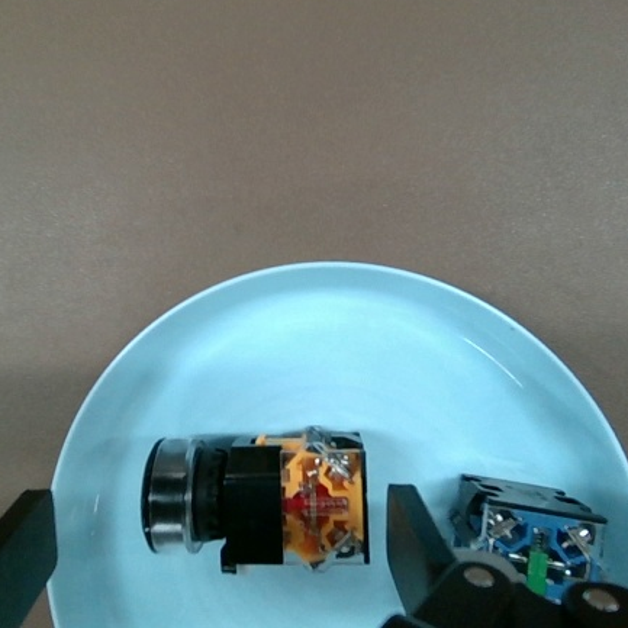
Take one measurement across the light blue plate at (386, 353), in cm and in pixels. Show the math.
Actual size ≈ 16.9 cm
Edge pixels: (64, 445), (620, 445)
Size in pixels = 620 − 64 = 556 px
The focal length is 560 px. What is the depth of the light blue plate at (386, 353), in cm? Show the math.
Distance = focal length × actual size / size in pixels = 560 × 16.9 / 556 = 17.0 cm
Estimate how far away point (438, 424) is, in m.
0.184
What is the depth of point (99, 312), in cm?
20.5
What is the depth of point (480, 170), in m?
0.188
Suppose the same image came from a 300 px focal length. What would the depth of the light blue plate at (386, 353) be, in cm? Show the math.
Distance = focal length × actual size / size in pixels = 300 × 16.9 / 556 = 9.1 cm
